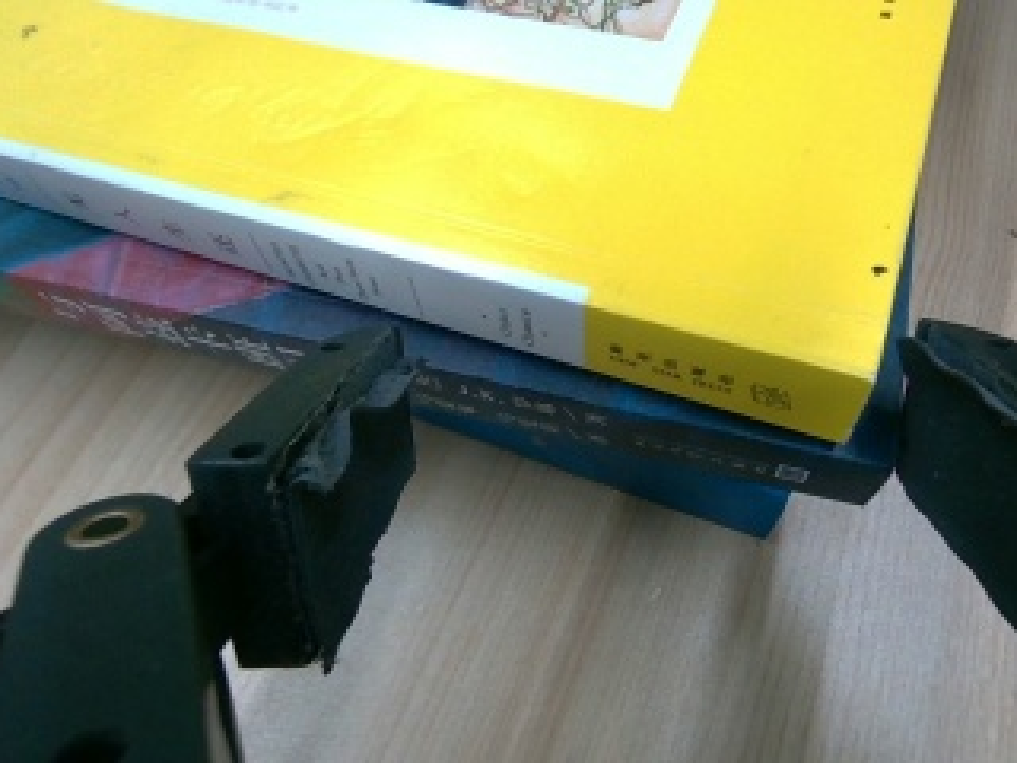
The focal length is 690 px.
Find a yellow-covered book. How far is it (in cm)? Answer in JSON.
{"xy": [592, 179], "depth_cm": 10.3}
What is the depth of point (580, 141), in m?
0.107
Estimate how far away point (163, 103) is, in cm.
11.8
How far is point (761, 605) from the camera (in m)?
0.132
